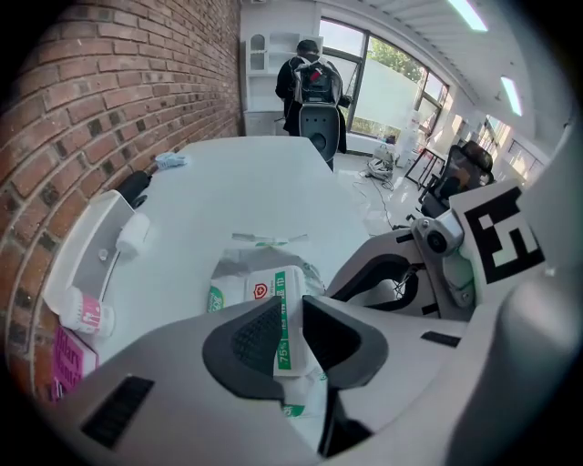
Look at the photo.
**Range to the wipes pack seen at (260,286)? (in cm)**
Roughly 12.7 cm.

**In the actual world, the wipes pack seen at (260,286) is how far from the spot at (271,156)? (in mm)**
Roughly 413 mm.

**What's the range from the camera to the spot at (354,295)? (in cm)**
Roughly 12.2 cm.

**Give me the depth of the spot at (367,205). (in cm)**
Roughly 157.3 cm.

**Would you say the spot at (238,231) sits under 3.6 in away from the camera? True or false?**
False.

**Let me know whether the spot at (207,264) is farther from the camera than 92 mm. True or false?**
True.

